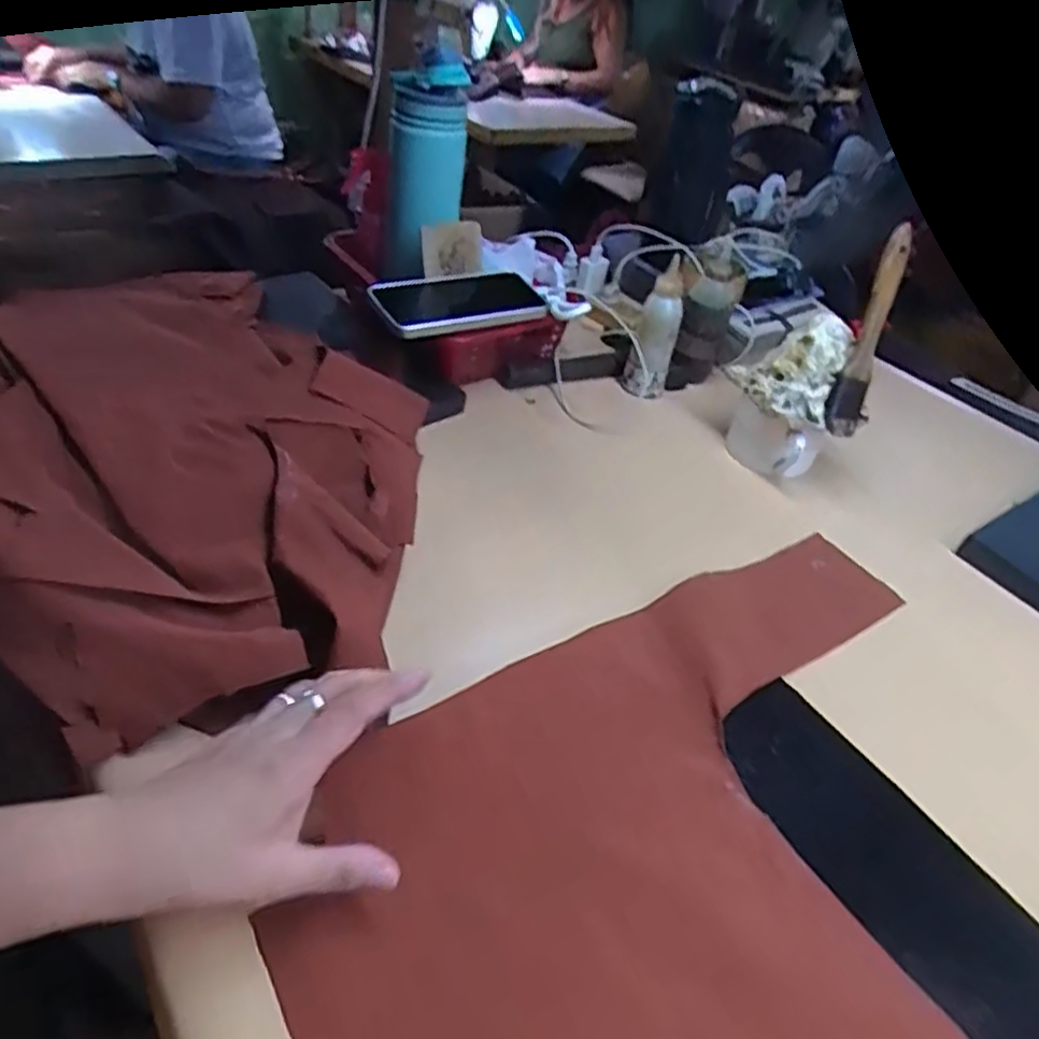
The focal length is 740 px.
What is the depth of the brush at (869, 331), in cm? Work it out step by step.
Edges: (900, 223), (838, 437)
Actual span parallel to the image plane: about 18.6 cm
Apparent span = sqrt((900 - 838)^2 + (437 - 223)^2) = 223 px
Distance = focal length * actual span / apparent span = 740 * 18.6 / 223 = 61.7 cm
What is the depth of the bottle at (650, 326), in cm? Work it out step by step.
Edges: (676, 253), (638, 397)
Actual span parallel to the image plane: about 14.8 cm
Apparent span = sqrt((676 - 638)^2 + (397 - 253)^2) = 149 px
Distance = focal length * actual span / apparent span = 740 * 14.8 / 149 = 73.5 cm
